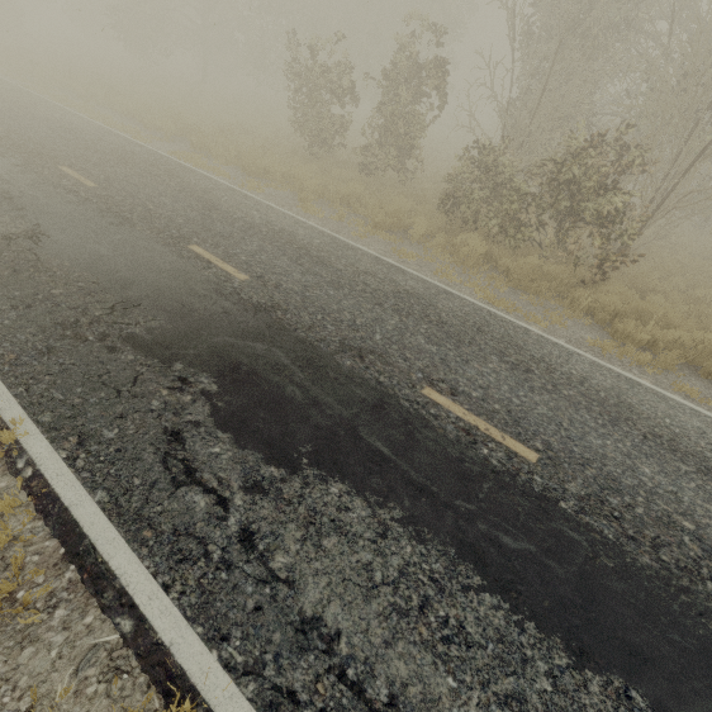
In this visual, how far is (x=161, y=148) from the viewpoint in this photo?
45.2 ft

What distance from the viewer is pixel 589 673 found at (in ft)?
9.47

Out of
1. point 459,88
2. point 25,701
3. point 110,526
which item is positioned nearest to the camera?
point 25,701

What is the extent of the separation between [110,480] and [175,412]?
908mm

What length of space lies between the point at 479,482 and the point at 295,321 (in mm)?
3307

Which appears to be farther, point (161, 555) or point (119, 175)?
point (119, 175)

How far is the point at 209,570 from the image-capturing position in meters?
2.92

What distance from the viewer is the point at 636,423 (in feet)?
18.8

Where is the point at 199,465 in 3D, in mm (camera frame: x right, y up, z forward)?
(-1442, -1012, 3611)

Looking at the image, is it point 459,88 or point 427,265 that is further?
point 459,88

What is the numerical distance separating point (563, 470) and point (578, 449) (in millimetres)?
552

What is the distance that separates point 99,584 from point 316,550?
1581 millimetres

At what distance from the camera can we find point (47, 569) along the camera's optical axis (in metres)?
2.79

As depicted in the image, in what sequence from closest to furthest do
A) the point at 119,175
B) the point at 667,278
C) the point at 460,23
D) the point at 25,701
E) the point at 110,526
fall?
the point at 25,701 < the point at 110,526 < the point at 119,175 < the point at 667,278 < the point at 460,23

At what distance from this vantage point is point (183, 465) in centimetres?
358

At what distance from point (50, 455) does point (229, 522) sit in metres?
1.74

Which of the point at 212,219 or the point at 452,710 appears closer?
the point at 452,710

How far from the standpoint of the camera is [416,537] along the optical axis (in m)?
3.47

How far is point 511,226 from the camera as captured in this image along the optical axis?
11.2 metres

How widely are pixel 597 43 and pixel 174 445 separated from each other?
55.3 ft

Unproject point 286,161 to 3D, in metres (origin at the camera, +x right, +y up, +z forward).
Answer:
(-2.62, 7.22, 15.39)

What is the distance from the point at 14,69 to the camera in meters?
20.6
